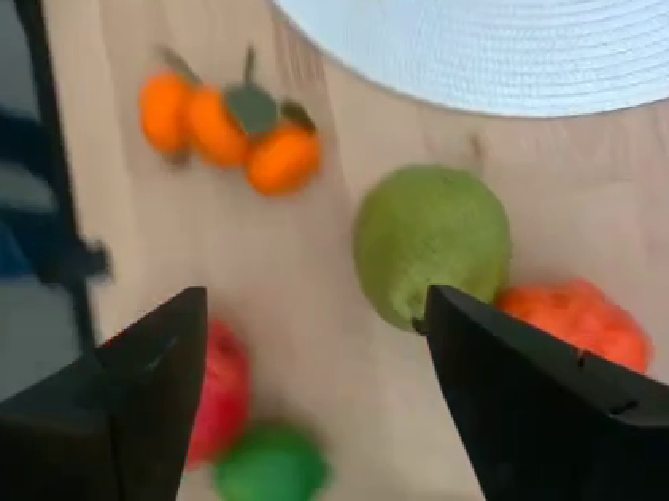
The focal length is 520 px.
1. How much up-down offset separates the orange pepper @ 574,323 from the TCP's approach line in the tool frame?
In the gripper's frame, the orange pepper @ 574,323's up/down displacement from the approach line is 2.4 inches down.
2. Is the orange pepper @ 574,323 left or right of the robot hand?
Aligning the TCP with the orange pepper @ 574,323 requires a shift to the right.
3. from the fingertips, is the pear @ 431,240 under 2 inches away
no
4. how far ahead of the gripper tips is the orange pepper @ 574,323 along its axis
Projected onto the approach axis, the distance from the fingertips to the orange pepper @ 574,323 comes to 3.6 inches.
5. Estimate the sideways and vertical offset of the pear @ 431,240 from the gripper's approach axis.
To line the gripper up with the pear @ 431,240 in its own frame, it should move 2.3 inches right and 1.1 inches down.
